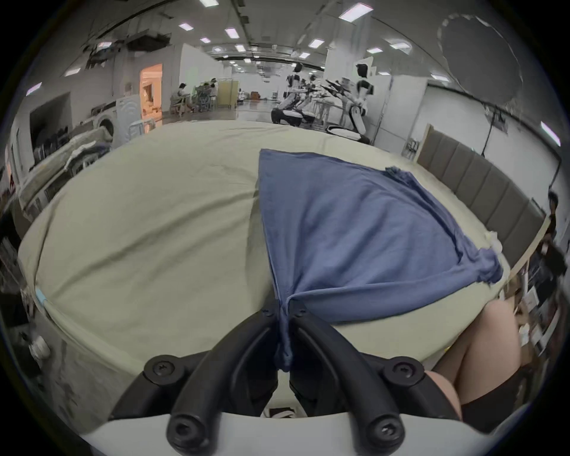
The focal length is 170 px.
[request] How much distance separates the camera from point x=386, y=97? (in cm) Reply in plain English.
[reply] I'd estimate 232.6 cm.
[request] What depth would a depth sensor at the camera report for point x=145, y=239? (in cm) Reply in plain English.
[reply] Point x=145, y=239 sits about 17.1 cm away.
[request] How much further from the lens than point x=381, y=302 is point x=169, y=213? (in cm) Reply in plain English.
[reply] Looks like 6.6 cm.
